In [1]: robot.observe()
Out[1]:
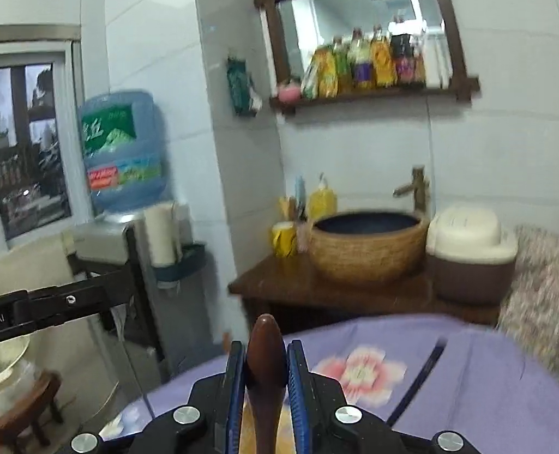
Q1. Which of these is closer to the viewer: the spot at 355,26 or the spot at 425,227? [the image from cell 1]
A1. spot at 425,227

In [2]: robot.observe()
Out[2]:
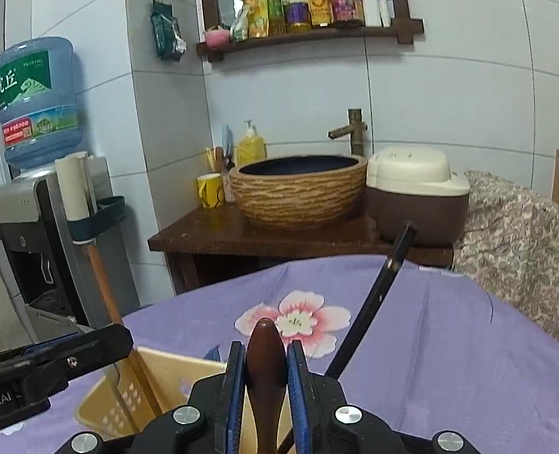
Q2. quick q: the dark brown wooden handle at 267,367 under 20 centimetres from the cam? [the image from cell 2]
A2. yep

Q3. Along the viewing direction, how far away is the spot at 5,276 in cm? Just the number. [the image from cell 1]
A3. 80.7

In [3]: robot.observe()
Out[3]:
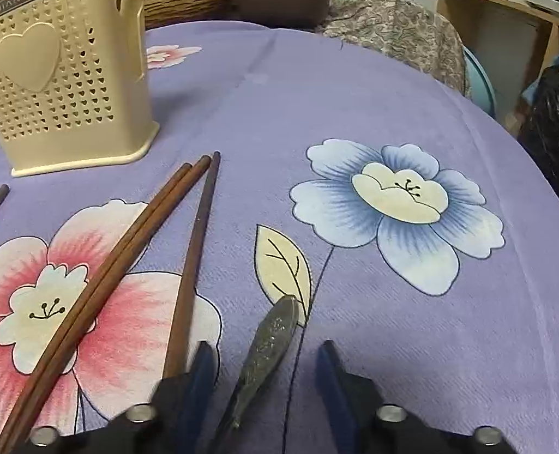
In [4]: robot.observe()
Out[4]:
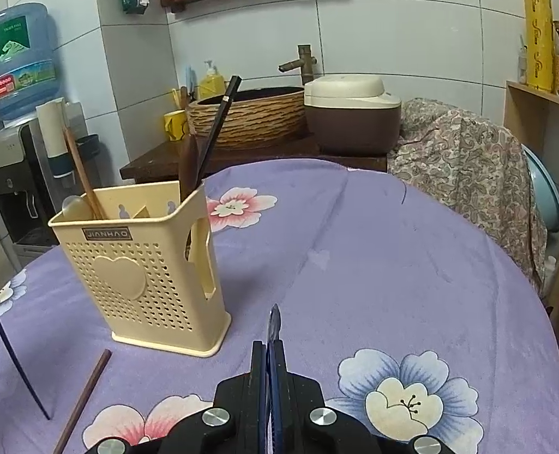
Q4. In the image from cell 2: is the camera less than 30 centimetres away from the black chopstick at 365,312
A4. yep

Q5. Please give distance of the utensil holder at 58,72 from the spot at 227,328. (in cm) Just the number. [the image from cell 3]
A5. 19.6

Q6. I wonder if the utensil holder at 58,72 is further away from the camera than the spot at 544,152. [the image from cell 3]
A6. nope

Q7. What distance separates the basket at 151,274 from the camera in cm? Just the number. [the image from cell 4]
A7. 25.7

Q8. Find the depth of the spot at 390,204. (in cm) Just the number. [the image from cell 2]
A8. 66.2

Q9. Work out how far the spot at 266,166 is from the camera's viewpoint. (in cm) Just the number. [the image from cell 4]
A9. 68.8

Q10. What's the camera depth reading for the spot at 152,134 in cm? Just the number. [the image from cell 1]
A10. 101.5

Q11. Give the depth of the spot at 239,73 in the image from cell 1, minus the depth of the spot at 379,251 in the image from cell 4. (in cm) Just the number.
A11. 61.7

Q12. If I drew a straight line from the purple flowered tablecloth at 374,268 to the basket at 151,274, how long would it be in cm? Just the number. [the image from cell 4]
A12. 26.0

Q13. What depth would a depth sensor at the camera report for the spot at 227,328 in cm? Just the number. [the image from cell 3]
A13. 13.4

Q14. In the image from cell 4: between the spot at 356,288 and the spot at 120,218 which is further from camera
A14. spot at 356,288

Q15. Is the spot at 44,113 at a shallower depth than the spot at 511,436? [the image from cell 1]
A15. nope

